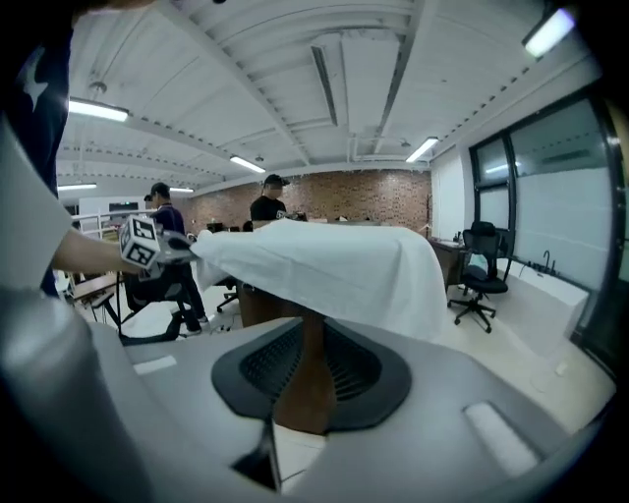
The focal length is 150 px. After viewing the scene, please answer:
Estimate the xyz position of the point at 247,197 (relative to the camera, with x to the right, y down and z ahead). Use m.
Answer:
(-2.111, -1.479, 4.250)

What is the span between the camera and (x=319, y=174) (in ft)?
12.944

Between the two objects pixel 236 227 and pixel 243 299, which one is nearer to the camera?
pixel 243 299

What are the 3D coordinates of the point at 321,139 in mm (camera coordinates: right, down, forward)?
(140, -2262, 2783)

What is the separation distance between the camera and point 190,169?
3.118 m

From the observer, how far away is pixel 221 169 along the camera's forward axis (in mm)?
3648

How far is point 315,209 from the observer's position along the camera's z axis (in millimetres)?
4104

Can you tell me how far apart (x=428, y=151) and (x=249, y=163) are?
435.7cm

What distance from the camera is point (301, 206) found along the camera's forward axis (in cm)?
417.4

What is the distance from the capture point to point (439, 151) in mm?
2542

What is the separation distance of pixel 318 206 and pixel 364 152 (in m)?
1.856

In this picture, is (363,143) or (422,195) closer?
(363,143)

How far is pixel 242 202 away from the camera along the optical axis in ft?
14.109

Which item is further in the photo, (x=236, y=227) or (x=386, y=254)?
(x=236, y=227)

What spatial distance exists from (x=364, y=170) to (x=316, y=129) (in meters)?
1.848

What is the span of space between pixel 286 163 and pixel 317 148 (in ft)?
3.919

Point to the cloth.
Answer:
(324, 260)

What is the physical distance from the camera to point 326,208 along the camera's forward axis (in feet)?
13.266
